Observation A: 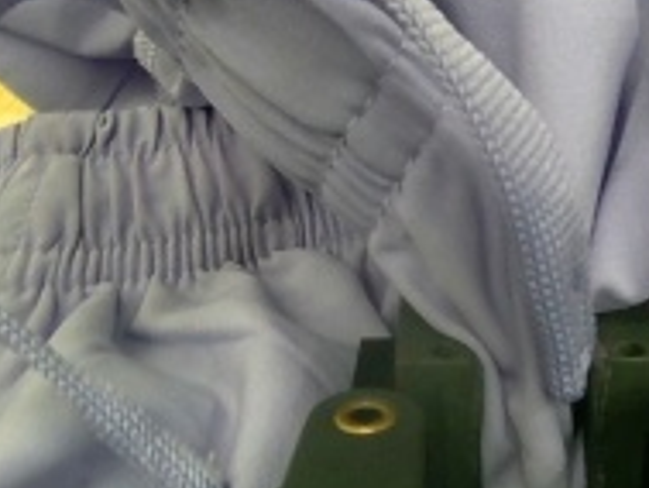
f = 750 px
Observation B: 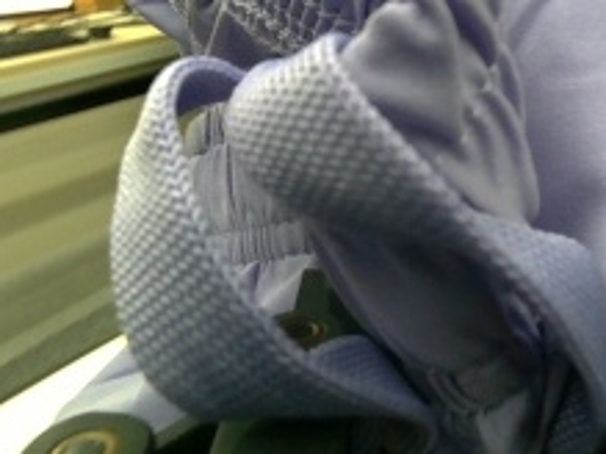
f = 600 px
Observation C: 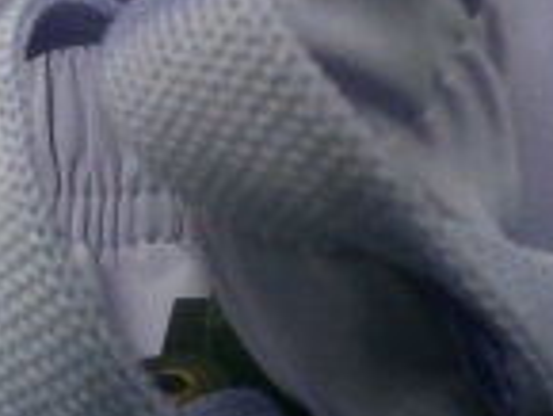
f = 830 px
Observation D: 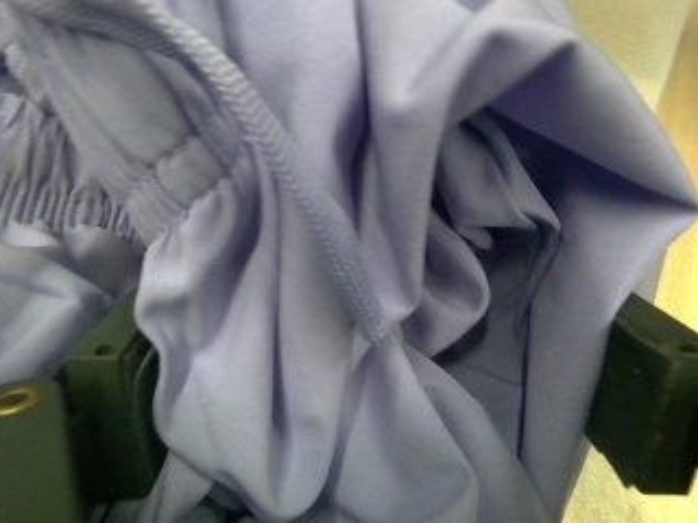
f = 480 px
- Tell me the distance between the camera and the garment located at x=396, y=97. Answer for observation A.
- About 8.8cm.
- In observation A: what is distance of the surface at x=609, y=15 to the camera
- Somewhere near 8.2cm.
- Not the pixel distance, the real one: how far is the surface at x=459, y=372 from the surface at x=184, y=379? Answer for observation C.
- It comes to 2.4cm.
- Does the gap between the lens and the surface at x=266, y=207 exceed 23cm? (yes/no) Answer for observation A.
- No.
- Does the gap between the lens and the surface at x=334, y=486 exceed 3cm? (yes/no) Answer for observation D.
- Yes.
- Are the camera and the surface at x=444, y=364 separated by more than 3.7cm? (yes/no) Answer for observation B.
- Yes.
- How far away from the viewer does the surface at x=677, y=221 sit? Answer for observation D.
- The camera is 7.3cm from the surface at x=677, y=221.
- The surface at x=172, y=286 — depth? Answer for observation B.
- Estimated at 6.3cm.
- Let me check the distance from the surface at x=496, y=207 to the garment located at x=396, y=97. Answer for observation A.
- Roughly 1.8cm in a straight line.
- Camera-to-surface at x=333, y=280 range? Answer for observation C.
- That's 6.4cm.
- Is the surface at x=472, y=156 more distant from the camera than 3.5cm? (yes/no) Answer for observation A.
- Yes.
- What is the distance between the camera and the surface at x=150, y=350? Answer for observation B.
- Roughly 6.5cm from the viewpoint.
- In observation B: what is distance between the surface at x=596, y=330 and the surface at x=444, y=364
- About 1.8cm.
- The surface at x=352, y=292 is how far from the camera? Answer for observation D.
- Approximately 6.2cm.
